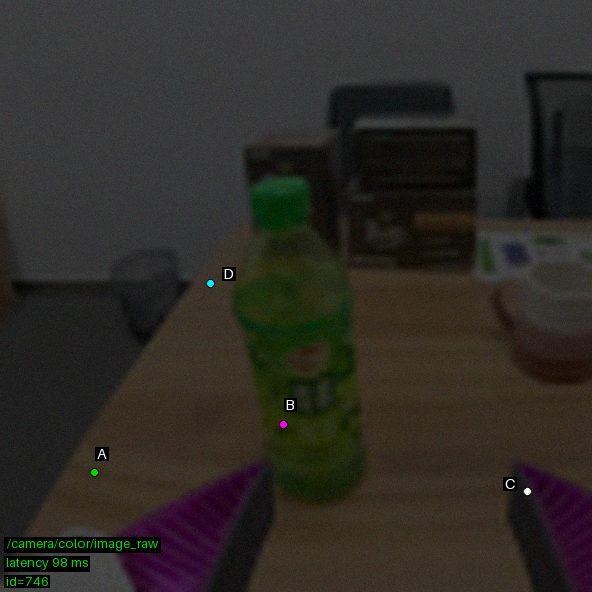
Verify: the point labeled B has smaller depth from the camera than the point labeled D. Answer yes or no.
yes
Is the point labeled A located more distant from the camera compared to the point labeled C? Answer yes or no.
yes
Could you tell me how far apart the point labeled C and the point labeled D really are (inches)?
My estimate is 21.1 inches.
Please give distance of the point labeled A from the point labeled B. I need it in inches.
approx 6.9 inches
